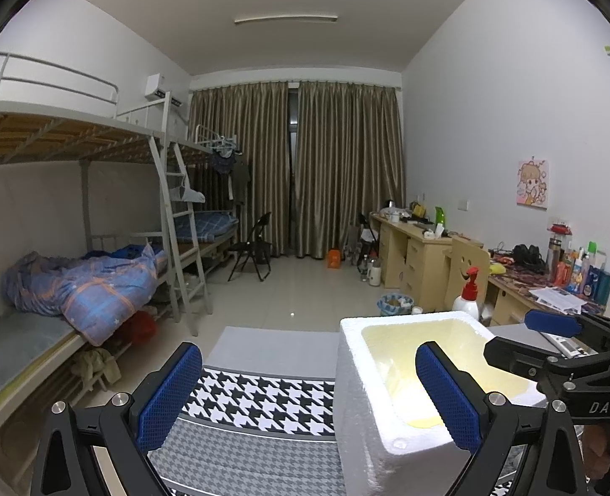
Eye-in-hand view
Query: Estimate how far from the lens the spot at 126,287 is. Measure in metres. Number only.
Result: 1.094
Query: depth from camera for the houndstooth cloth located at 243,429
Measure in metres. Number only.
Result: 0.280
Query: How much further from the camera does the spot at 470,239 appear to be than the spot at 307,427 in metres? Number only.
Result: 1.596
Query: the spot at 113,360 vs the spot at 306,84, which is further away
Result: spot at 306,84
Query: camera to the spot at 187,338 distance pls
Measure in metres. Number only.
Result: 1.700
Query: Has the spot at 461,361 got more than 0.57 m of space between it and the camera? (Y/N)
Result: N.
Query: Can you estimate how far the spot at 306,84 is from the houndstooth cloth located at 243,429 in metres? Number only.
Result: 4.170
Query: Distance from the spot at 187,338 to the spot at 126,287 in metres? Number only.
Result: 0.768
